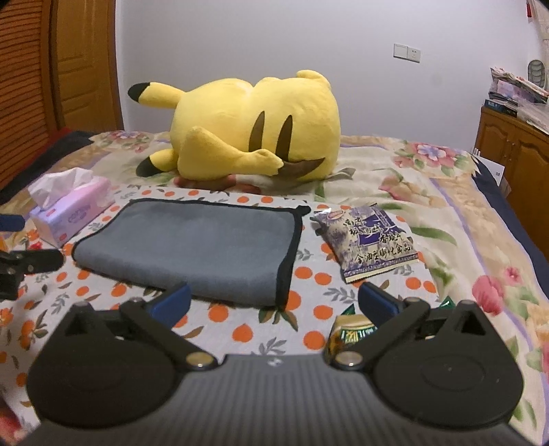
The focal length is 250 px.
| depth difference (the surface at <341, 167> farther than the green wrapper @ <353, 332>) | 41 cm |
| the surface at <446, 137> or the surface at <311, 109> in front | the surface at <311, 109> |
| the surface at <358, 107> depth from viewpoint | 137 cm |
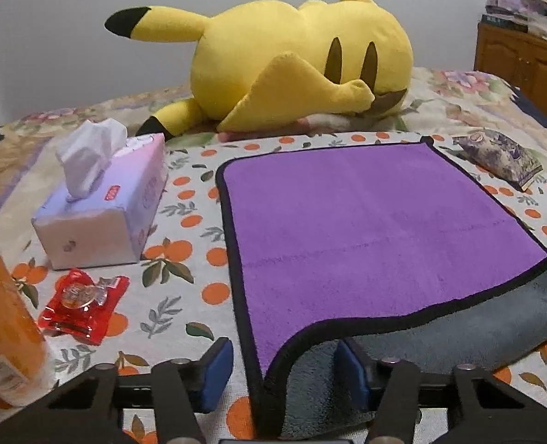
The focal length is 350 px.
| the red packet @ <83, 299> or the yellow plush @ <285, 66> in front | the red packet |
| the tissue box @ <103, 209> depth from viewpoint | 24 cm |
